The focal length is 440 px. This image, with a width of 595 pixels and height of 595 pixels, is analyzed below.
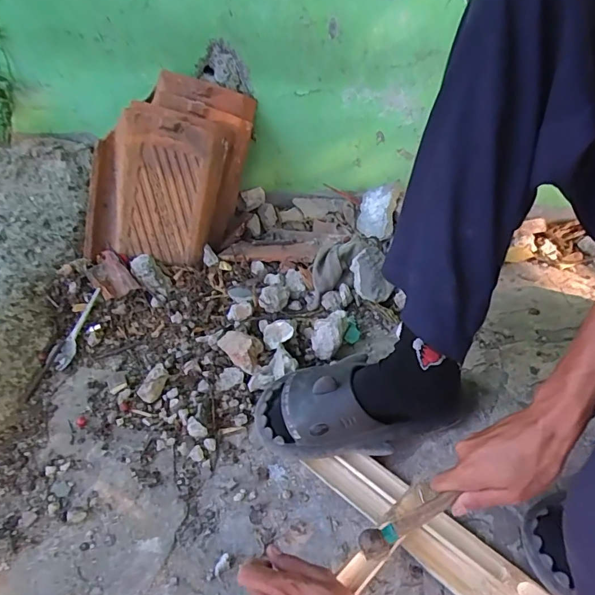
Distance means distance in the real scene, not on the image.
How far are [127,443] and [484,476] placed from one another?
467mm

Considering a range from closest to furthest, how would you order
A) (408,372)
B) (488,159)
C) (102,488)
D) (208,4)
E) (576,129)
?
(576,129), (488,159), (408,372), (102,488), (208,4)

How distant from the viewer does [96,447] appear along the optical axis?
2.011ft

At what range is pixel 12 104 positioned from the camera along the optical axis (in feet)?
3.058

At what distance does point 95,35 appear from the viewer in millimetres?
809

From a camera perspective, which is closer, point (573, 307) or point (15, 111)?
point (573, 307)

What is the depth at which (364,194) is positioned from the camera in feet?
2.888

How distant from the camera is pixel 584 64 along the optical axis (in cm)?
35.8

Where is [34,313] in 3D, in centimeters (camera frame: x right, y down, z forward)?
(-44.0, 2.7, 74.7)

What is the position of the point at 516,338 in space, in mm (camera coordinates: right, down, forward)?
(355, 66, 691)

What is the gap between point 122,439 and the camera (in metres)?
0.621

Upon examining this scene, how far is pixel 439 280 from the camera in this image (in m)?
0.482

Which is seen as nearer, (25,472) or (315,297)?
(25,472)

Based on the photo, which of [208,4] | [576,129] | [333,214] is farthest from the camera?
[333,214]

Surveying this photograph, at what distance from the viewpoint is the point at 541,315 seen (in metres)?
0.720

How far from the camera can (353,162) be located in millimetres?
880

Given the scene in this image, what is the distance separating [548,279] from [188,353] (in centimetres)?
65.7

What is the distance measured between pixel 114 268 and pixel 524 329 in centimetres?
71.1

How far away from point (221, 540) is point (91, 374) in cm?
34.2

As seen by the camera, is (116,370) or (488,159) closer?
(488,159)

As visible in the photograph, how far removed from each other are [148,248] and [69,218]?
0.622ft

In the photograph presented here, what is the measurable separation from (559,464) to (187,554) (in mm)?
419

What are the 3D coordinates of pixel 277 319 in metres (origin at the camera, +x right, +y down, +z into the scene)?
(-0.033, 0.038, 0.727)
